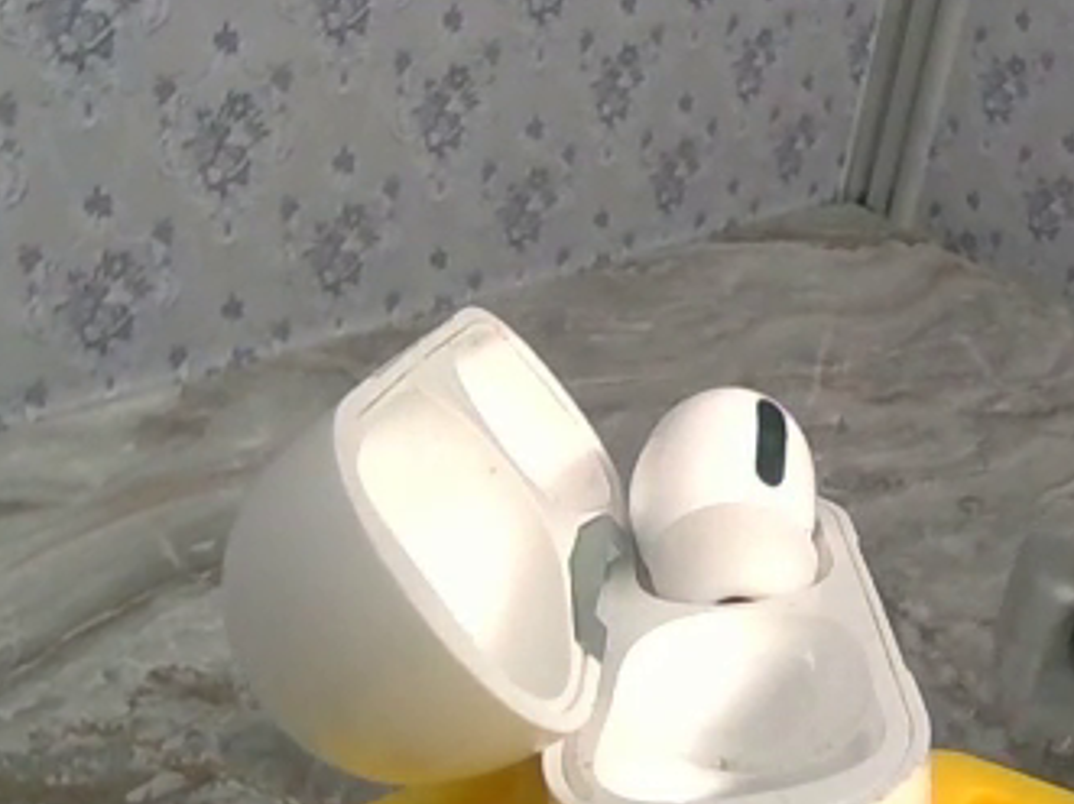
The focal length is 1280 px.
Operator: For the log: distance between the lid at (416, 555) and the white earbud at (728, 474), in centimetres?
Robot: Roughly 3.1 centimetres in a straight line.
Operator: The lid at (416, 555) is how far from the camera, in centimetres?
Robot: The depth is 6.5 centimetres.
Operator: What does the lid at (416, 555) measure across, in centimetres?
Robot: I'd say 2.1 centimetres.
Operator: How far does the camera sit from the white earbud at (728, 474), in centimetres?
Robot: Close to 9.1 centimetres.
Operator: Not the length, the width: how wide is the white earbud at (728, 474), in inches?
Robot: Somewhere near 0.5 inches.
